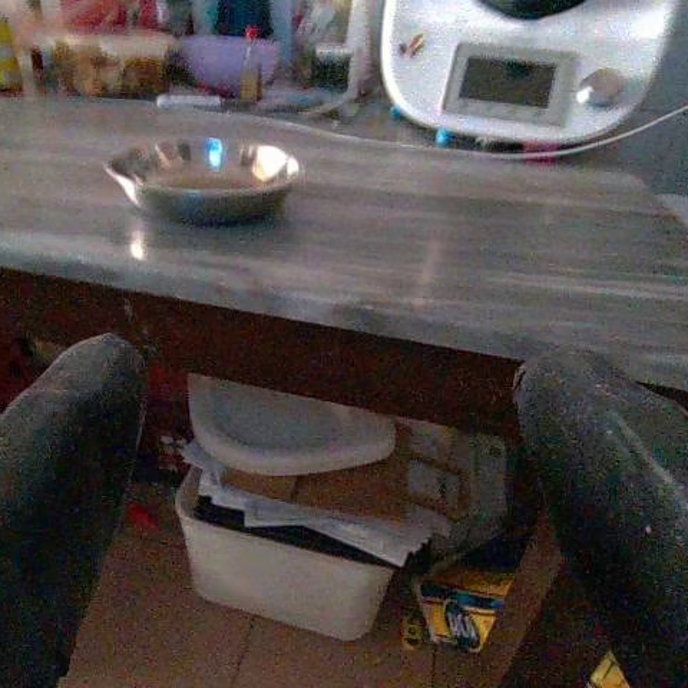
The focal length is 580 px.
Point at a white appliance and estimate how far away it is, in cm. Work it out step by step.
Location: (472, 68)
Edge pixels: (383, 71), (655, 71)
Size in the image = 655 - 383 = 272 px
Real size ≈ 26.4 cm
Depth = focal length · real size / size in the image = 580 · 26.4 / 272 = 56.3 cm
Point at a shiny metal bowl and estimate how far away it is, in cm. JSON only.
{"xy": [191, 179], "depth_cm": 43.8}
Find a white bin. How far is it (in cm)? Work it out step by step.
Location: (331, 595)
Edge pixels: (181, 523), (373, 622)
Size in the image = √((373 - 181)² + (622 - 523)²) = 216 px
Real size ≈ 31.6 cm
Depth = focal length · real size / size in the image = 580 · 31.6 / 216 = 84.9 cm
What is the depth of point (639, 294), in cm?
33.5
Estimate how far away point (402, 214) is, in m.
0.427
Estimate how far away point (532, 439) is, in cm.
9.3
